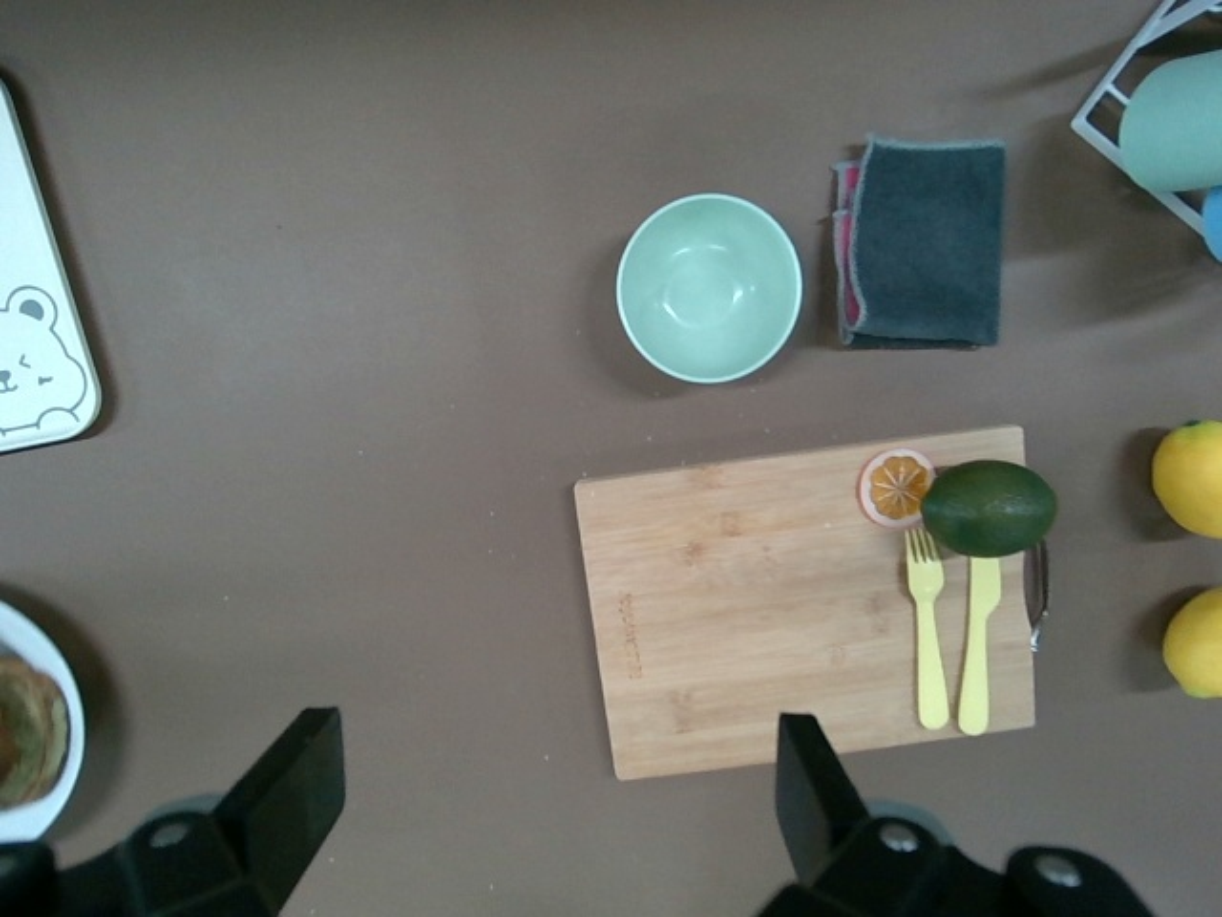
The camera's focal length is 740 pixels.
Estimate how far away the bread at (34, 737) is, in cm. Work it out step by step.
True size ≈ 9.2 cm
Edges: (34, 671), (34, 799)
Apparent size = 799 - 671 = 128 px
Depth = focal length * true size / apparent size = 740 * 9.2 / 128 = 53.2 cm
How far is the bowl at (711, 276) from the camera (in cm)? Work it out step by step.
True size ≈ 12.0 cm
Edges: (709, 193), (709, 383)
Apparent size = 383 - 193 = 190 px
Depth = focal length * true size / apparent size = 740 * 12.0 / 190 = 46.7 cm
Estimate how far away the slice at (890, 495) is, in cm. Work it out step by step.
True size ≈ 5.8 cm
Edges: (880, 524), (907, 449)
Apparent size = sqrt((907 - 880)^2 + (524 - 449)^2) = 80 px
Depth = focal length * true size / apparent size = 740 * 5.8 / 80 = 53.6 cm
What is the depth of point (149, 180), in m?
0.515
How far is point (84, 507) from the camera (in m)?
0.553
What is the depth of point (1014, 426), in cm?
53.2
